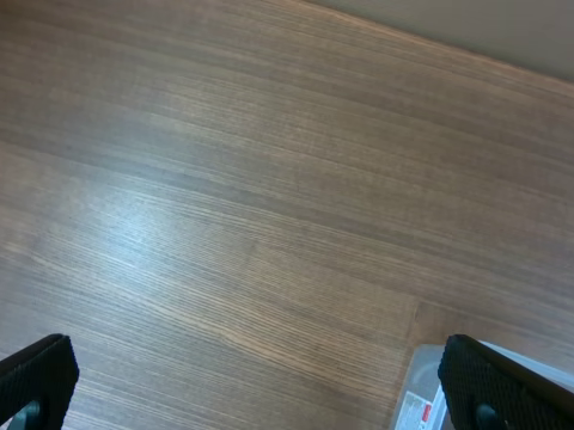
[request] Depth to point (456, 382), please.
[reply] about 3.6 in
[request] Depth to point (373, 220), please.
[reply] about 15.4 in
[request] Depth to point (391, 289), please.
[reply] about 14.8 in
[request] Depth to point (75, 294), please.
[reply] about 14.1 in
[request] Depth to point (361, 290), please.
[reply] about 14.7 in
